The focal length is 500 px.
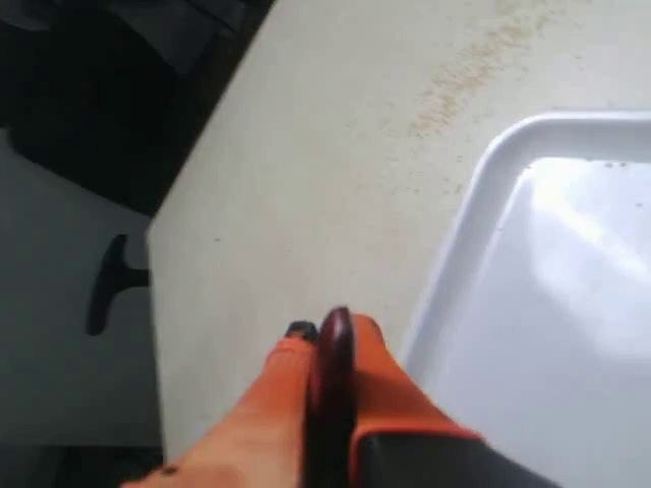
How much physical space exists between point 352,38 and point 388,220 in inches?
7.92

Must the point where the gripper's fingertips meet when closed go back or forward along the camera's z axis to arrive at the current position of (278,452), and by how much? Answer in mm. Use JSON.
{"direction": "back", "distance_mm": 54}

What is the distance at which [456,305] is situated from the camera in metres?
0.238

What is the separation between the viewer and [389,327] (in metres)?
0.280

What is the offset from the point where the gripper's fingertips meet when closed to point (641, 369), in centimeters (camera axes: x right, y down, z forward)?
(10.5, 1.6, 5.0)

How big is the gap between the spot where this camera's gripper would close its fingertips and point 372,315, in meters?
0.177

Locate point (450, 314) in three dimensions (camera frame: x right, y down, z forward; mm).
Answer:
(60, 44, 238)

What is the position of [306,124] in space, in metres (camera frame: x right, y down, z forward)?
(-0.016, -0.088, 0.450)

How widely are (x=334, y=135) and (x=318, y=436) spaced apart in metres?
0.336

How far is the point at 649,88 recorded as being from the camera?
0.669 ft

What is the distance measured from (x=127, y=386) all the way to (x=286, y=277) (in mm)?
909

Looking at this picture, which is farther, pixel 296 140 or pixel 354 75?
pixel 296 140

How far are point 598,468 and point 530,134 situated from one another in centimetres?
14.2

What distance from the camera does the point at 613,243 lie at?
19.2cm

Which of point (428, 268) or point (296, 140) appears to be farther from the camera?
point (296, 140)

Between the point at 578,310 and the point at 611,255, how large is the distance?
24mm

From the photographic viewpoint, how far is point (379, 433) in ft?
0.231

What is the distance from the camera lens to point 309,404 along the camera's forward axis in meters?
0.083

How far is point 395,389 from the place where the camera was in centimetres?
8.3

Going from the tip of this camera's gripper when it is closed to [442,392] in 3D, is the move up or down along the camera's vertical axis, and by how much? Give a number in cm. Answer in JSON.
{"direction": "down", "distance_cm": 4.4}

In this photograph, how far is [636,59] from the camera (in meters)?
0.214

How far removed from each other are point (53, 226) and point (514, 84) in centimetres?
93.7

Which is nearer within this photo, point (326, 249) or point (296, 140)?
point (326, 249)

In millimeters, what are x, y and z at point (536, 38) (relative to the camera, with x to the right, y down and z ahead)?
(111, -96, 264)

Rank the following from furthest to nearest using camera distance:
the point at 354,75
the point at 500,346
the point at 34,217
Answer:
the point at 34,217, the point at 354,75, the point at 500,346

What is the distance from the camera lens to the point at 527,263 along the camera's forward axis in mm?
218

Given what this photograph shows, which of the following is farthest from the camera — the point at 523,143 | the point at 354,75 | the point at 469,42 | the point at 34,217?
the point at 34,217
